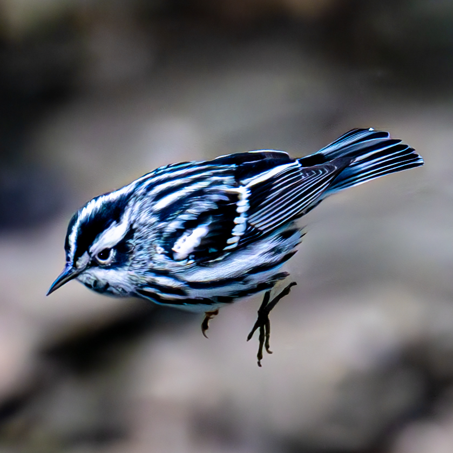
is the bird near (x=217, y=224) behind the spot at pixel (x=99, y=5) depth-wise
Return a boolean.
false

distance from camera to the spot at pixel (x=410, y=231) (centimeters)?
Maybe 26.6 cm.

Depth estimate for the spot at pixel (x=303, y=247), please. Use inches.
About 10.4 in.

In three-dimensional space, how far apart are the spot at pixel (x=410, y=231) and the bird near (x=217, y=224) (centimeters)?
My estimate is 7.2 cm.

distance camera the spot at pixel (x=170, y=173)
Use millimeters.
The depth is 249 mm.

